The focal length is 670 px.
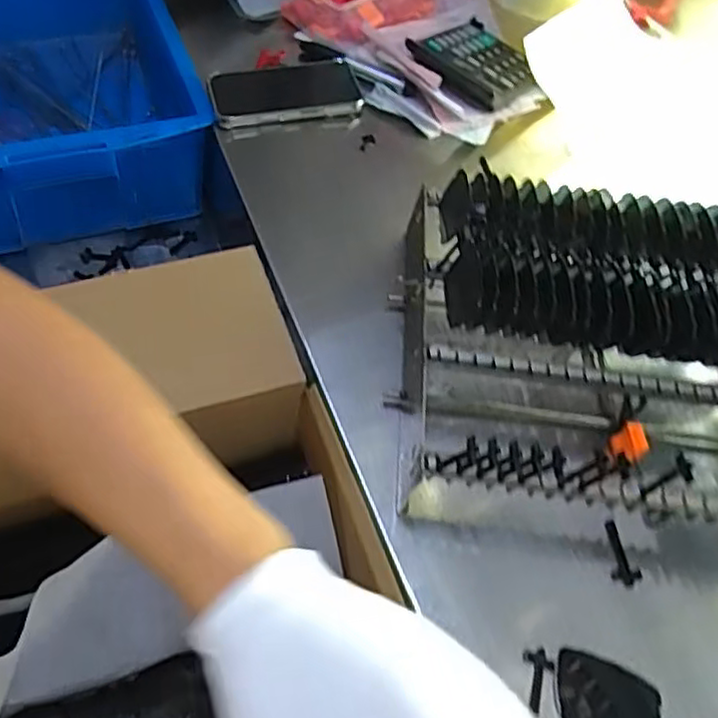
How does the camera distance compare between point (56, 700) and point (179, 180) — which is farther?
point (179, 180)

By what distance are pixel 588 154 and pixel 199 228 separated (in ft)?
1.57

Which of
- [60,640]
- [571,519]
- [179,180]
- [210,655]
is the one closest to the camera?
[210,655]

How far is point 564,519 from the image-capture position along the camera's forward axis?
1.671ft

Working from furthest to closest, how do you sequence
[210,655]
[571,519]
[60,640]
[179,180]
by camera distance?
[179,180] → [571,519] → [60,640] → [210,655]

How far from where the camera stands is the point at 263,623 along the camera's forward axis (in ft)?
0.85

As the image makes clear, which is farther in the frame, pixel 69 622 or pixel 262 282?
pixel 262 282

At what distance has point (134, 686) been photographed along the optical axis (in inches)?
18.76

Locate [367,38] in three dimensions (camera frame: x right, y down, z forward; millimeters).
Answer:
(9, -352, 700)

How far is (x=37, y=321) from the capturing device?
0.28 metres

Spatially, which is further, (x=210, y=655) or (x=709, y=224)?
(x=709, y=224)

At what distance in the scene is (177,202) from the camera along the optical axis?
2.223 feet

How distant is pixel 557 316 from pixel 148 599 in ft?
1.06

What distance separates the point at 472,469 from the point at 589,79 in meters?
0.54

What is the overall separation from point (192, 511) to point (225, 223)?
511 mm

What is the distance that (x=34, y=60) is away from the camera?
0.79 m

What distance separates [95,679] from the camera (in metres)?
0.47

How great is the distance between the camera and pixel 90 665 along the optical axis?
461 mm

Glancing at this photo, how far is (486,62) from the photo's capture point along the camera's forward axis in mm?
708

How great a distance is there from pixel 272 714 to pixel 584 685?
1.137ft

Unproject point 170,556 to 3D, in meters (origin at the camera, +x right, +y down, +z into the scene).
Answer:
(-0.077, 0.077, 0.276)

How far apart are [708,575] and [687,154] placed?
21.38 inches

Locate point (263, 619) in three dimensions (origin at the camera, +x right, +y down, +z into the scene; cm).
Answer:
(-3.7, 9.2, 25.9)
